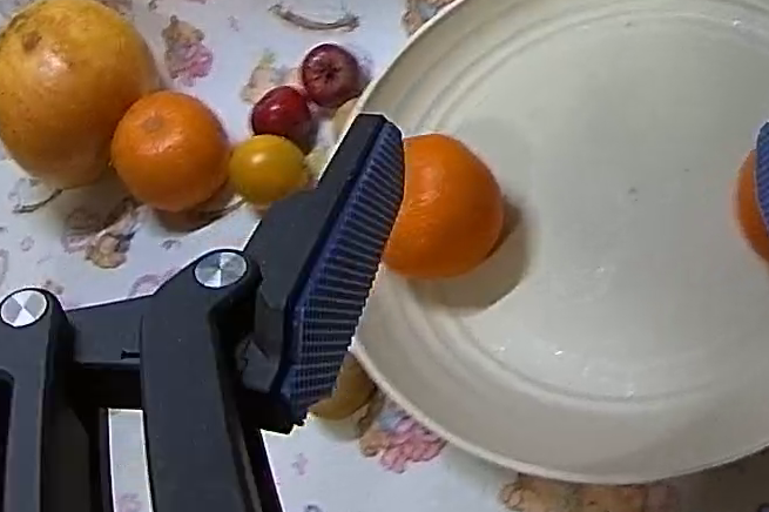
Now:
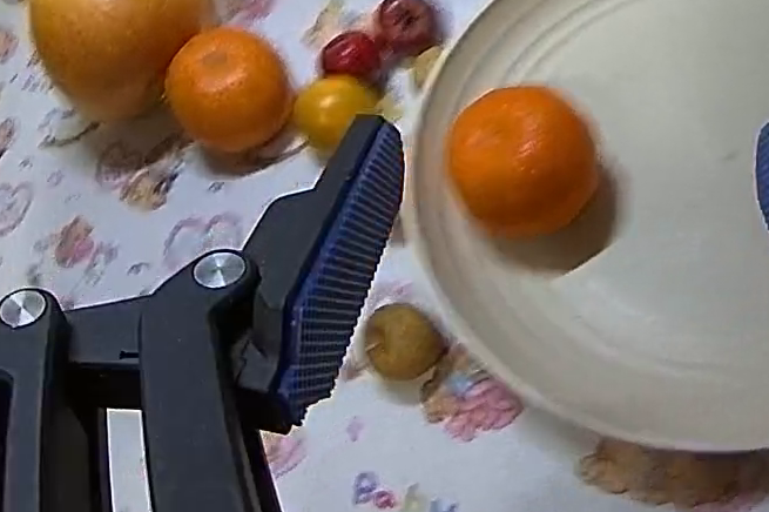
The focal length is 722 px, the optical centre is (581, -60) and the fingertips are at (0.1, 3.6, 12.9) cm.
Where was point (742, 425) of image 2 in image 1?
[661, 452]
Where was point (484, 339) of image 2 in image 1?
[403, 381]
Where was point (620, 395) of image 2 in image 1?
[537, 427]
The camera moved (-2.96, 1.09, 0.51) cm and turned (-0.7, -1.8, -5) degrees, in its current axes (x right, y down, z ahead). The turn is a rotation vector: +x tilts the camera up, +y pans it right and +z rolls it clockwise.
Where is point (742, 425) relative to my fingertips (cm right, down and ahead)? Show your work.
Match in image 1: (661, 452)
Lens distortion: too large to triangulate
Estimated depth ≈ 13.9 cm
Right of the camera ≈ 3.8 cm
Down from the camera ≈ 11.4 cm
Offset = (right, down, depth) − fingertips = (3.8, 11.4, 13.9) − (0.1, 3.6, 12.9) = (3.7, 7.8, 1.0) cm
Between the fingers? no
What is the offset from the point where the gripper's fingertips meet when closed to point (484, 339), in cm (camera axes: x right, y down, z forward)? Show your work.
Match in image 1: (403, 381)
Lens distortion: too large to triangulate
Estimated depth ≈ 16.6 cm
Right of the camera ≈ -2.5 cm
Down from the camera ≈ 10.4 cm
Offset = (right, down, depth) − fingertips = (-2.5, 10.4, 16.6) − (0.1, 3.6, 12.9) = (-2.6, 6.8, 3.7) cm
Between the fingers? no
